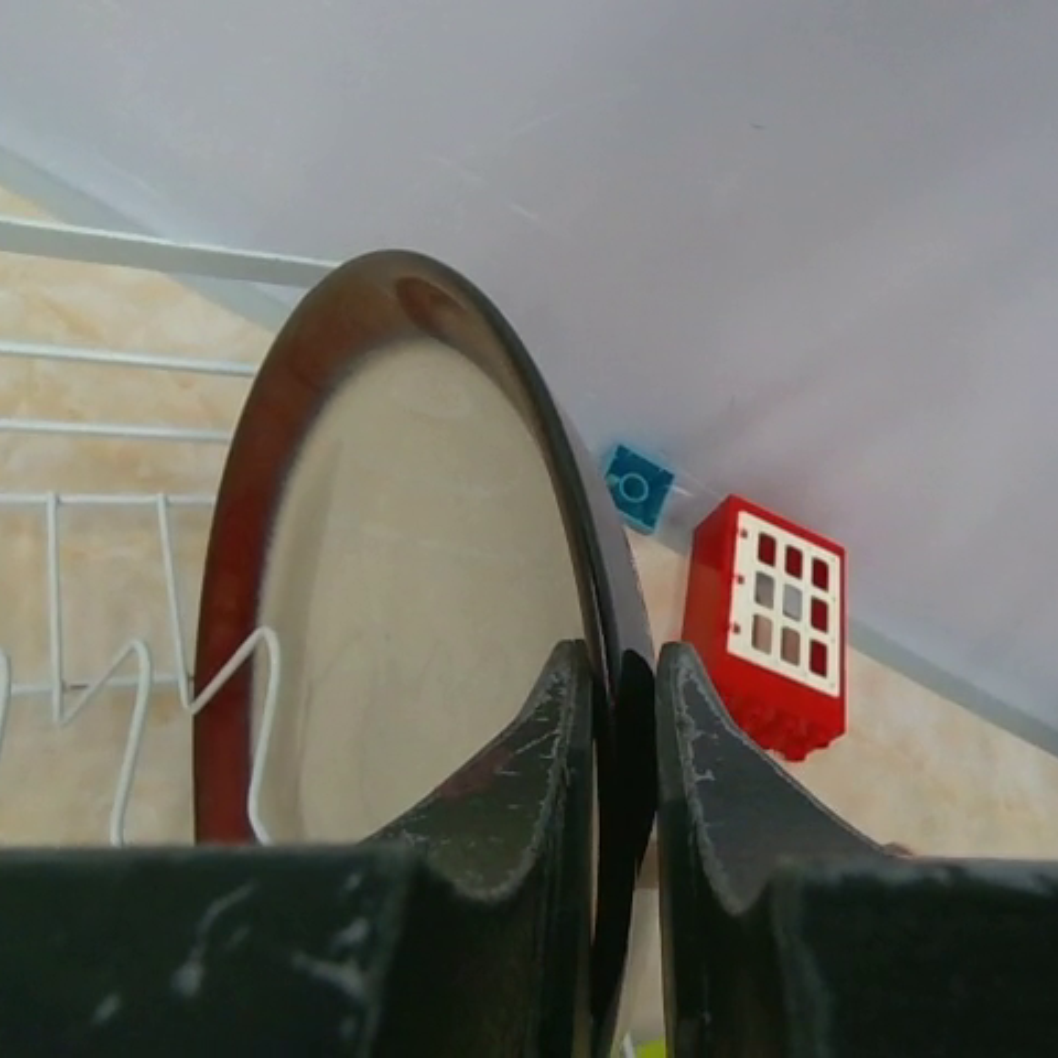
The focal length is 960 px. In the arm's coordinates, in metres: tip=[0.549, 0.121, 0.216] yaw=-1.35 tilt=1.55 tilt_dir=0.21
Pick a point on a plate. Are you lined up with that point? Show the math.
Plate: at (389, 549)
Spot straight below the gripper: (327, 961)
Offset right in the picture ≈ -0.027 m (measured parallel to the ground, though from here the point appears right of the landing spot)
Offset up in the picture ≈ 0.064 m
Picture right, in the arm's axes = (cos(yaw), sin(yaw)) = (cos(-1.35), sin(-1.35)) = (0.219, -0.976)
Picture up, in the arm's axes = (-sin(yaw), cos(yaw)) = (0.976, 0.219)
Move = offset right × picture right + offset up × picture up = -0.027 × (0.219, -0.976) + 0.064 × (0.976, 0.219) = (0.057, 0.040) m
Target = tip + move = (0.549, 0.121) + (0.057, 0.040) = (0.606, 0.161) m
Distance to move = √(0.057² + 0.040²) = 0.070 m
Lined up (within 0.02 m)? 0.070 ≥ 0.02, so no
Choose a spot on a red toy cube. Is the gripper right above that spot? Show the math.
Red toy cube: at (781, 618)
Spot straight below the gripper: (327, 961)
Offset right in the picture ≈ 0.149 m
Offset up in the picture ≈ 0.146 m
Picture right, in the arm's axes = (cos(yaw), sin(yaw)) = (cos(-1.35), sin(-1.35)) = (0.219, -0.976)
Picture up, in the arm's axes = (-sin(yaw), cos(yaw)) = (0.976, 0.219)
Move = offset right × picture right + offset up × picture up = 0.149 × (0.219, -0.976) + 0.146 × (0.976, 0.219) = (0.175, -0.113) m
Target = tip + move = (0.549, 0.121) + (0.175, -0.113) = (0.724, 0.008) m
Distance to move = √(0.175² + (-0.113)²) = 0.208 m
Lined up (within 0.02 m)? 0.208 ≥ 0.02, so no
